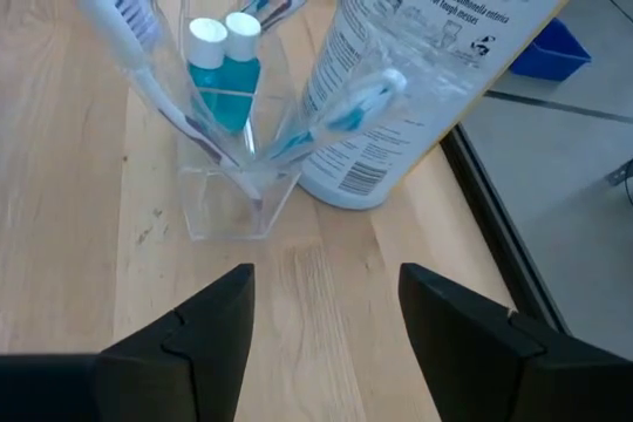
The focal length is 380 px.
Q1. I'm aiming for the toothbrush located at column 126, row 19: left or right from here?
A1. Left

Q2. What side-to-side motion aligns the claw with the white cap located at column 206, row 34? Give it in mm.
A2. 59 millimeters left

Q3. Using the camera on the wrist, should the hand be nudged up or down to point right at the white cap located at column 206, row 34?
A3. Up

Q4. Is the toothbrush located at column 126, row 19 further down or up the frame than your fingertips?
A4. Up

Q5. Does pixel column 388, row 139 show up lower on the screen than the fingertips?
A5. No

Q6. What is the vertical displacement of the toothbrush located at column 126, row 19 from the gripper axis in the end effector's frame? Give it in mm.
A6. 70 millimeters up

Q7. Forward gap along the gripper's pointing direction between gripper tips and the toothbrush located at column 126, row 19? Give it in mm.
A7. Approximately 29 millimeters

